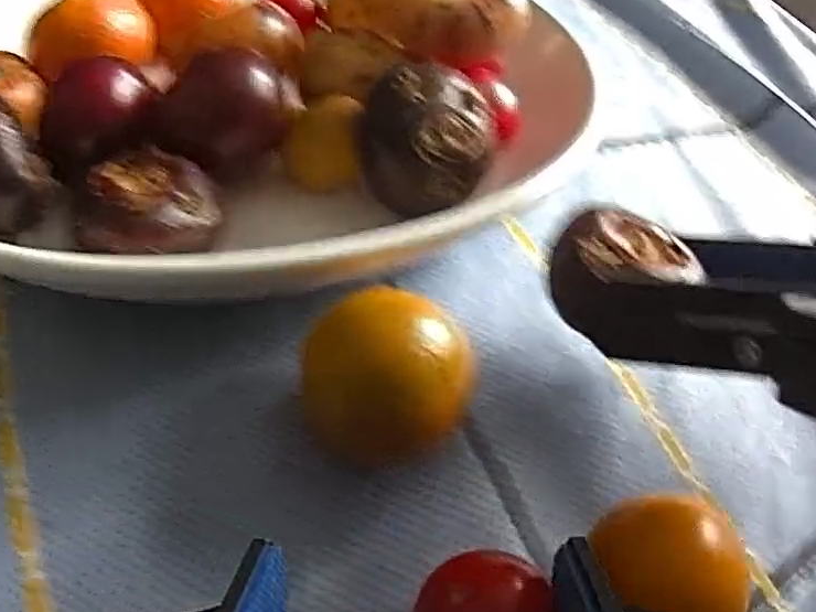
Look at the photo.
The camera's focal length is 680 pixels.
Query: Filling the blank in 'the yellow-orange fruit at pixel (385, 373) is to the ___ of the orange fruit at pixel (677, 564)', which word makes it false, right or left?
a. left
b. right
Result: b
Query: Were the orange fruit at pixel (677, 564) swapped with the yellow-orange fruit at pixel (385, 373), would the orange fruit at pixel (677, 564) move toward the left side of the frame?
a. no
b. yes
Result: b
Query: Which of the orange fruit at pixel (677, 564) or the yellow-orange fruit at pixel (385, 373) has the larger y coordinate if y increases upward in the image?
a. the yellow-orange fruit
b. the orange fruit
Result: a
